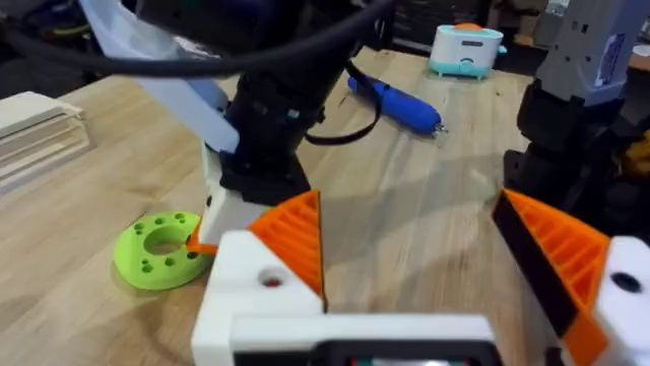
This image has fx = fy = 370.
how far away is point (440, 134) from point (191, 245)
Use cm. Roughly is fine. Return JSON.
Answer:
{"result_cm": 44}
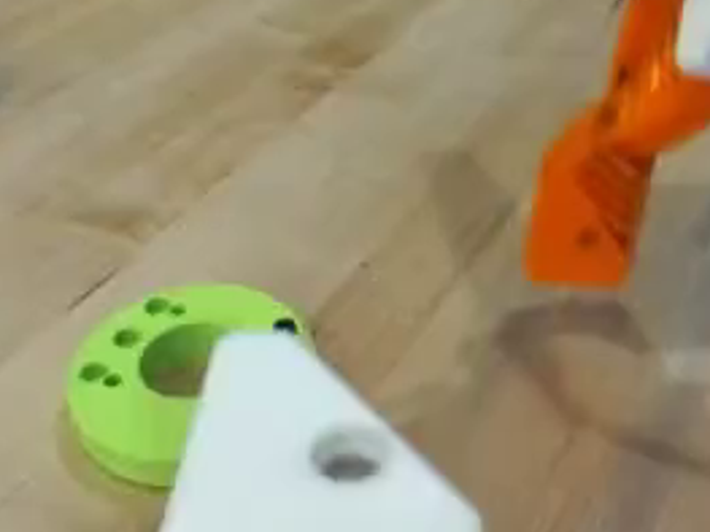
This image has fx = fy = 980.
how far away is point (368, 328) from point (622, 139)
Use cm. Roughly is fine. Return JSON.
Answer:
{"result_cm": 14}
